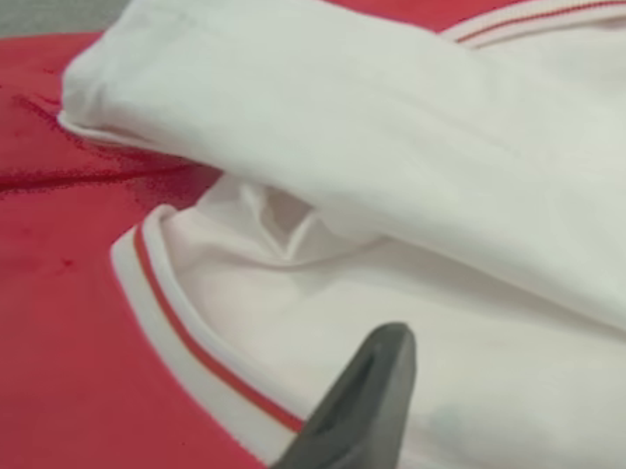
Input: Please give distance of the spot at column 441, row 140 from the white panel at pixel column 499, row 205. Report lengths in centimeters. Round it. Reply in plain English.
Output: Roughly 2 cm.
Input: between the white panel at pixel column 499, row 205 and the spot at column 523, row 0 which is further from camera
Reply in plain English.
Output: The spot at column 523, row 0 is further away.
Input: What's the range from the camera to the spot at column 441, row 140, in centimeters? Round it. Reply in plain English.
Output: Looks like 13 cm.
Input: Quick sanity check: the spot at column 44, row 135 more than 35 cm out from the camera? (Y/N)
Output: N
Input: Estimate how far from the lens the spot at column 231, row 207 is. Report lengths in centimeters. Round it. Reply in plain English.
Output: It's 16 cm away.
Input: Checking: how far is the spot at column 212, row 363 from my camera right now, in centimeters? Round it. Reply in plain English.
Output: Roughly 14 cm.
